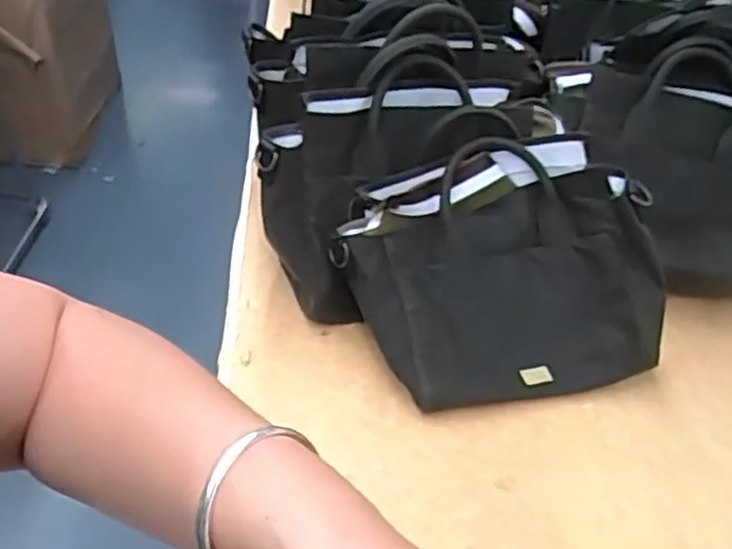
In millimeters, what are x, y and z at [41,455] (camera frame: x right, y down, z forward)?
(-141, 79, 321)

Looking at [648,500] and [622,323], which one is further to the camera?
[622,323]

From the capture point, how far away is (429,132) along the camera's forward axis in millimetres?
705

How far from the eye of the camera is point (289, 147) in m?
0.669

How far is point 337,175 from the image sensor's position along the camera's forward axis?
687 millimetres

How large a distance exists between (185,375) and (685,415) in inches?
20.60

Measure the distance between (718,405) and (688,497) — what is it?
11.4 cm

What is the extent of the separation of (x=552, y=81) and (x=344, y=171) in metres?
0.262

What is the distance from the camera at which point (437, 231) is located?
0.696 metres

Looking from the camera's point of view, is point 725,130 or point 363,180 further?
point 725,130

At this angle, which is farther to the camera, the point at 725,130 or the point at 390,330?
the point at 725,130

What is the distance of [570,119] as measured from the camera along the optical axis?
2.482 ft

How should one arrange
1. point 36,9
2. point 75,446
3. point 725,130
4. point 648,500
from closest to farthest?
point 75,446, point 648,500, point 725,130, point 36,9

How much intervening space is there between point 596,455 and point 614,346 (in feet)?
0.363

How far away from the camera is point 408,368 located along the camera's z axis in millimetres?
659

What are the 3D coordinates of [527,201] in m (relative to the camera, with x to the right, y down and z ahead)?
(0.157, -0.071, 0.713)

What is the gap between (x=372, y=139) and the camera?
696 mm

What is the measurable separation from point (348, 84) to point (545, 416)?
35.2 centimetres

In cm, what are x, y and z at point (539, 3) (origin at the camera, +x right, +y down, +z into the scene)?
(21.3, -33.2, 90.0)

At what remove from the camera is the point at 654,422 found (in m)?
0.667

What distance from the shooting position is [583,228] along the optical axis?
2.265ft

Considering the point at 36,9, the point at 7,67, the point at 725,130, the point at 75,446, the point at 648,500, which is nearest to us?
the point at 75,446

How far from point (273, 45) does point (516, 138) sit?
264 millimetres
